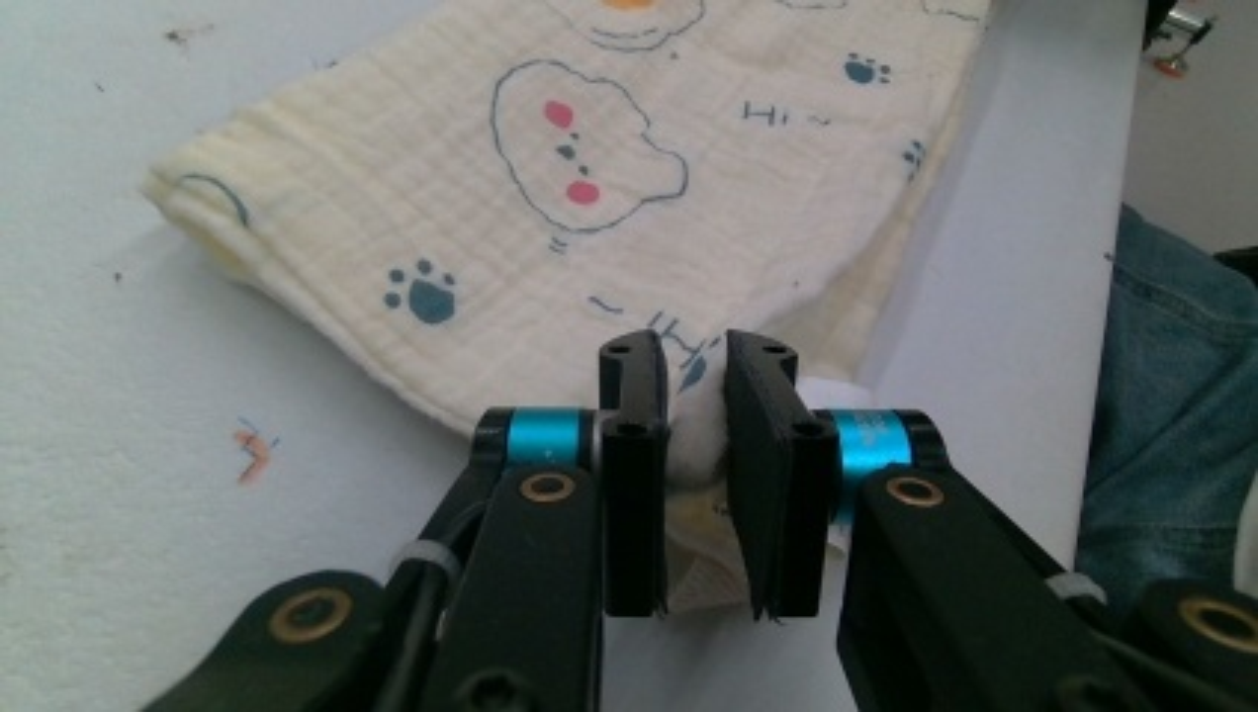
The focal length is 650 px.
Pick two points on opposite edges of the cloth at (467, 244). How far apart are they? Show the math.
Physical size ≈ 16.7 cm
Opposite edges: (206, 244), (900, 244)
Apparent size = 900 − 206 = 694 px
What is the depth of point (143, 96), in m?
0.16
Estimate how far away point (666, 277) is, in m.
0.16
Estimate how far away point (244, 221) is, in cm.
13.5
